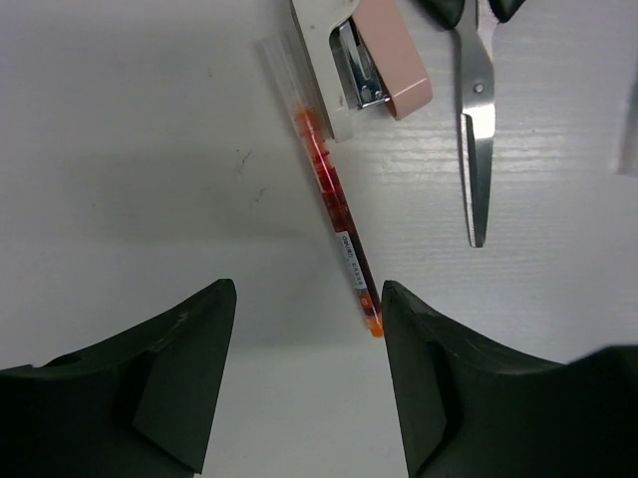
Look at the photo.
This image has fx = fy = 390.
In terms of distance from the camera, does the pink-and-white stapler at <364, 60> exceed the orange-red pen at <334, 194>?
no
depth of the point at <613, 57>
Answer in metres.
0.163 metres
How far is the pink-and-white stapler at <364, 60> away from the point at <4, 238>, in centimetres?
18.2 centimetres
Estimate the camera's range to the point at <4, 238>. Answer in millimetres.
181 millimetres
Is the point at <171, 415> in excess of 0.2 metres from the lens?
no
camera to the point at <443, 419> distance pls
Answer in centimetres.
7.5 centimetres
